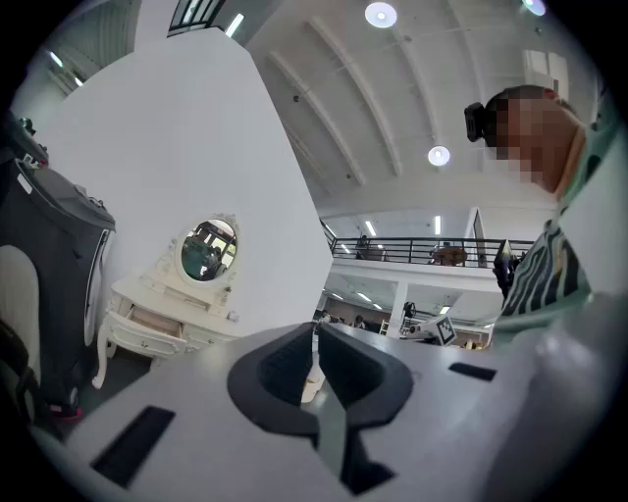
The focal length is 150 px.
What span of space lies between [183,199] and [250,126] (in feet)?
3.648

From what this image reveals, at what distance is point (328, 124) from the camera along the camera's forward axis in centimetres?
376.0

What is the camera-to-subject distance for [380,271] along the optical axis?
138.89 inches

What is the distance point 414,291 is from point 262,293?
11.614ft

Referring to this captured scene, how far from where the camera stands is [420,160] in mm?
3620

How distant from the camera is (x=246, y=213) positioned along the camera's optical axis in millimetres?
1379

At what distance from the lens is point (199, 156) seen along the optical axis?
40.07 inches

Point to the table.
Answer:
[162, 312]

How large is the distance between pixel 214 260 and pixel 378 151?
5245mm

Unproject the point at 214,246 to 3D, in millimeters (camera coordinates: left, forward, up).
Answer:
(892, 1208, 30)

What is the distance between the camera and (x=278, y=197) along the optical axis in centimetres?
165.3

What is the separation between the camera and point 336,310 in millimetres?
6139

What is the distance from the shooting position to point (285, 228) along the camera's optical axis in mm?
1731

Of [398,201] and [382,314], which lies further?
[382,314]

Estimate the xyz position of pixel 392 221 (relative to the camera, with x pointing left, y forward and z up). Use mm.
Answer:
(-3005, 5113, 1081)

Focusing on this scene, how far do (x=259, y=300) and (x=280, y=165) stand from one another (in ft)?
5.238

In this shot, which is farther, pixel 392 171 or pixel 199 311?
pixel 392 171

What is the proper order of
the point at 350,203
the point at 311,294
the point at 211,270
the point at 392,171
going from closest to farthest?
the point at 211,270, the point at 311,294, the point at 392,171, the point at 350,203
